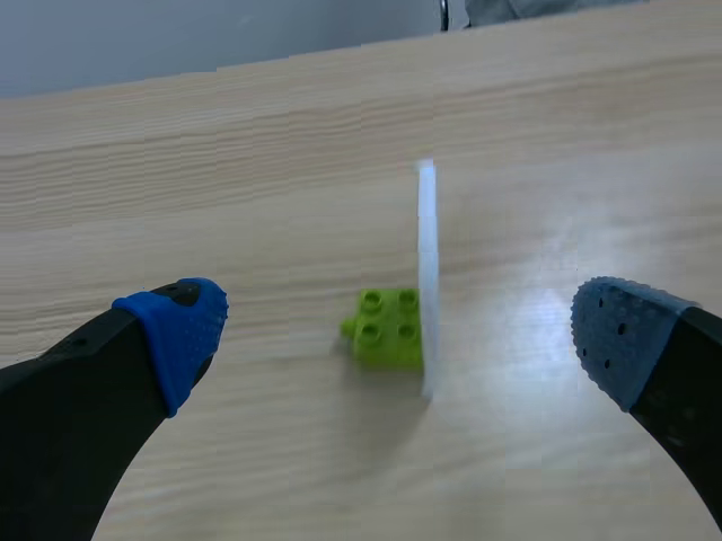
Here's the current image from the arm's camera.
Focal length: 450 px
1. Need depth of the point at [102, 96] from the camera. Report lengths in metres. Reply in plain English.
In camera coordinates, the point at [102, 96] has a depth of 0.369 m.
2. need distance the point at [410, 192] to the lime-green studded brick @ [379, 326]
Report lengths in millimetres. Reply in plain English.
As the crow flies, the point at [410, 192] to the lime-green studded brick @ [379, 326] is 100 mm.
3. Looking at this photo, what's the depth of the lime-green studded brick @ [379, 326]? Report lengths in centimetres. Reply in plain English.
From the viewpoint of this photo, the lime-green studded brick @ [379, 326] is 20.5 cm away.
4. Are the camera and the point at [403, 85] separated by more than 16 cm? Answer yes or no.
yes
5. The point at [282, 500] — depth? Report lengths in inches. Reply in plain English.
In camera coordinates, the point at [282, 500] has a depth of 7.5 in.
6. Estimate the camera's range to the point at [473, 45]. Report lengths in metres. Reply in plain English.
The distance from the camera to the point at [473, 45] is 0.333 m.
